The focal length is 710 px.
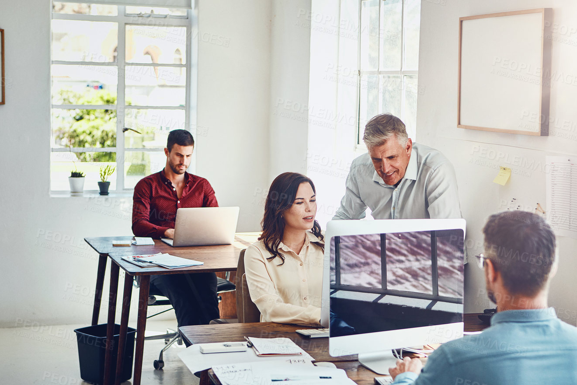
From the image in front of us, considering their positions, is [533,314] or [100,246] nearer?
[533,314]

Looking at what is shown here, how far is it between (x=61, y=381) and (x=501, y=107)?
3004 millimetres

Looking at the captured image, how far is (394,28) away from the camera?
4.44 metres

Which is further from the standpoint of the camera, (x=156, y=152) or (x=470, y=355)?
(x=156, y=152)

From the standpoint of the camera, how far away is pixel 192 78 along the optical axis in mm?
5767

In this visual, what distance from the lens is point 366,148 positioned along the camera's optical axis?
482 cm

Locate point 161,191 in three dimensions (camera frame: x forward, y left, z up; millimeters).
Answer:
(4788, 848, 4)

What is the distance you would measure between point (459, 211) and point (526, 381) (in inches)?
56.7

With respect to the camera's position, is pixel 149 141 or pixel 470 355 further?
pixel 149 141

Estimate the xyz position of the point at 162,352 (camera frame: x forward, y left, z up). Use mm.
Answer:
(4527, 801, -1015)

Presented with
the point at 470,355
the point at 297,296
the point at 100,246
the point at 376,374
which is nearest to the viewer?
the point at 470,355

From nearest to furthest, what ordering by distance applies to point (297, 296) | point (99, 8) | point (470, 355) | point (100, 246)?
point (470, 355) < point (297, 296) < point (100, 246) < point (99, 8)

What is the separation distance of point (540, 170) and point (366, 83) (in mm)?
2185

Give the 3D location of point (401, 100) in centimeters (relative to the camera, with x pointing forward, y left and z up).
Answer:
(437, -69, 56)

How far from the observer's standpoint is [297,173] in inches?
117

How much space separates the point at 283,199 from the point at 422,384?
1329mm

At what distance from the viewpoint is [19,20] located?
5163 mm

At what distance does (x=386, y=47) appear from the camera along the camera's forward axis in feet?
14.9

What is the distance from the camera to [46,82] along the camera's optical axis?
5.25 metres

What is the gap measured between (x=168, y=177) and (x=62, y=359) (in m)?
1.38

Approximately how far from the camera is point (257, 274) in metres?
2.83

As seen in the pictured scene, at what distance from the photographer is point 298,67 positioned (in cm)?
525

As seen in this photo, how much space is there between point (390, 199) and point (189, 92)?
2.87 meters
